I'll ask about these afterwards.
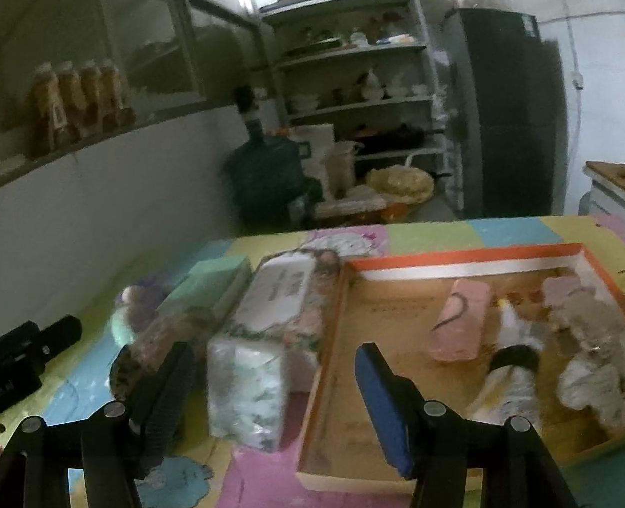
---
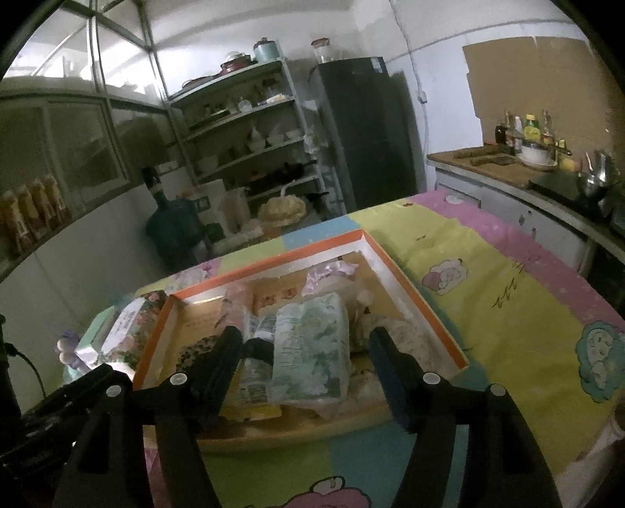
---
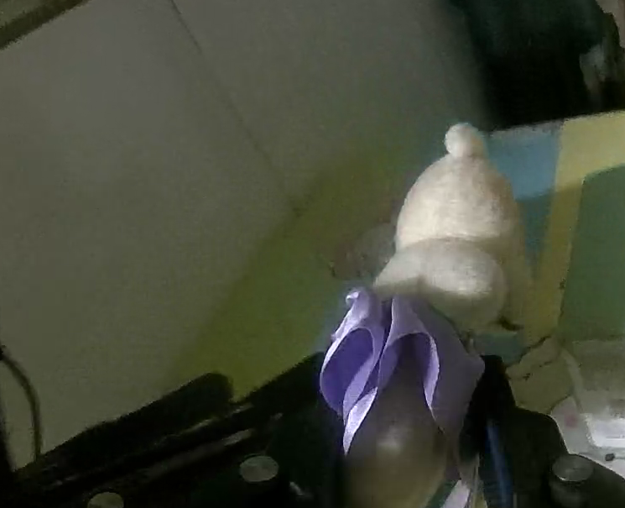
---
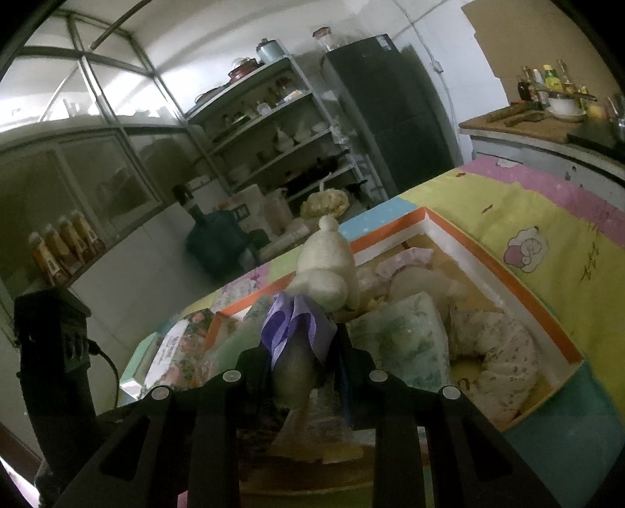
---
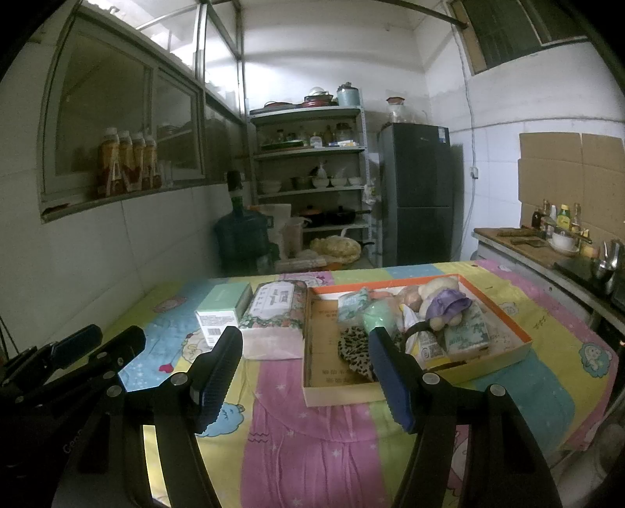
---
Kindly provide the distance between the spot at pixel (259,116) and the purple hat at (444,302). 210.7cm.
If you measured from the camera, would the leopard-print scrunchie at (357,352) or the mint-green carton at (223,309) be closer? The leopard-print scrunchie.
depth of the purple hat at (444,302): 24.8cm.
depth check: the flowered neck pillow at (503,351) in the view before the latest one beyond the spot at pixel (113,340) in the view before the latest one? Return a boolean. False
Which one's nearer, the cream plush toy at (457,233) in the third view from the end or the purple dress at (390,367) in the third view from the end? The purple dress.
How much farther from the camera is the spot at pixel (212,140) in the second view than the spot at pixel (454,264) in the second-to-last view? 161.1cm.
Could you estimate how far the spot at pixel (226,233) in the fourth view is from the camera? 100.0cm.
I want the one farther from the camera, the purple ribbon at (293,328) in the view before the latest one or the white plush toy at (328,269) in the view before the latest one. The white plush toy.
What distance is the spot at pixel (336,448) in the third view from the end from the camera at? 8.9cm.
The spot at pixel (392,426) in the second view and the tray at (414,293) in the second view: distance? 11.2cm.
